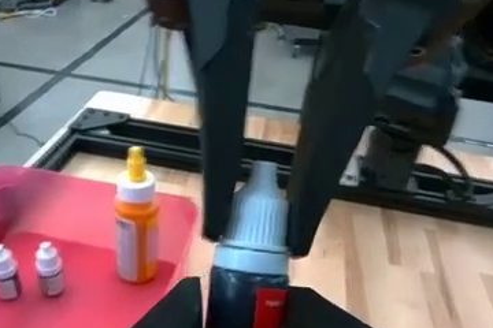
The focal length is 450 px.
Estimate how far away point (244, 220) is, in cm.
9.9
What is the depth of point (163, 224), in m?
0.374
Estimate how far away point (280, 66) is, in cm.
347.1
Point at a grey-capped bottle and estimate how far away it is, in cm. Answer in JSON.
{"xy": [247, 276], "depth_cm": 9.7}
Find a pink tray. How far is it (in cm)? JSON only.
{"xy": [60, 320], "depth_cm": 34.2}
